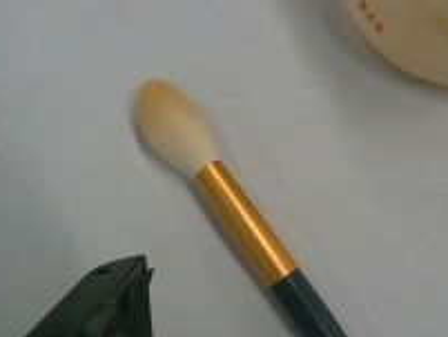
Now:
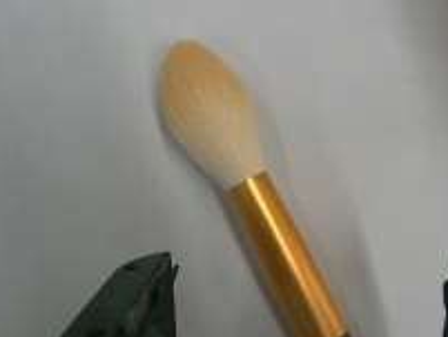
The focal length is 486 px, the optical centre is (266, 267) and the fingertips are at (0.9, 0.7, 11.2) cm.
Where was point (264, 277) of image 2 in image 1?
[232, 240]
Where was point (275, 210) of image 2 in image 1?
[231, 185]
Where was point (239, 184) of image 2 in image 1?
[202, 169]
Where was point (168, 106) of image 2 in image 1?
[143, 121]
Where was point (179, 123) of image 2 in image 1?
[152, 131]
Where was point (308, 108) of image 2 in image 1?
[245, 119]
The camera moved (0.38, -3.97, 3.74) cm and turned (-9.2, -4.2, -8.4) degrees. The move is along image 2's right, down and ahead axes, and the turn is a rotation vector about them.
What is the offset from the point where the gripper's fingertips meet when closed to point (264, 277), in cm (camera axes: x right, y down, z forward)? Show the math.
Same point in image 1: (232, 240)
Lens distortion: small
With the camera's turn undone = (232, 240) rotated by (9.2, 4.2, 8.4) degrees = (277, 159)
Shift in y = 159 - 277 = -118 px
Pixels from centre = 159 - 267 = -108 px
Depth = (focal length * move down - pixels from centre * move ahead) / shift = (486 * (-3.97) - (-108) * 3.74) / (-118) = (-1929.42 - (-403.92)) / (-118) = -1525.5 / (-118) = 12.9 cm
Right of the camera = (x - centre x) * depth / focal length = (264 - 266) * 12.9 / 486 = -0.1 cm
Down from the camera = (y - centre y) * depth / focal length = (277 - 267) * 12.9 / 486 = 0.3 cm
Offset = (right, down, depth) - fingertips = (-0.1, 0.3, 12.9) - (0.9, 0.7, 11.2) = (-1.0, -0.4, 1.7) cm
Between the fingers? no
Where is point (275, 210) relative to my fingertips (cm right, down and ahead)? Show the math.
Same point in image 1: (231, 185)
Lens distortion: small
With the camera's turn undone = (231, 185) rotated by (9.2, 4.2, 8.4) degrees = (285, 100)
Shift in y = 100 - 210 = -110 px
Pixels from centre = 100 - 267 = -167 px
Depth = (focal length * move down - pixels from centre * move ahead) / shift = (486 * (-3.97) - (-167) * 3.74) / (-110) = (-1929.42 - (-624.58)) / (-110) = -1304.84 / (-110) = 11.9 cm
Right of the camera = (x - centre x) * depth / focal length = (275 - 266) * 11.9 / 486 = 0.2 cm
Down from the camera = (y - centre y) * depth / focal length = (210 - 267) * 11.9 / 486 = -1.4 cm
Offset = (right, down, depth) - fingertips = (0.2, -1.4, 11.9) - (0.9, 0.7, 11.2) = (-0.7, -2.1, 0.7) cm
Between the fingers? maybe
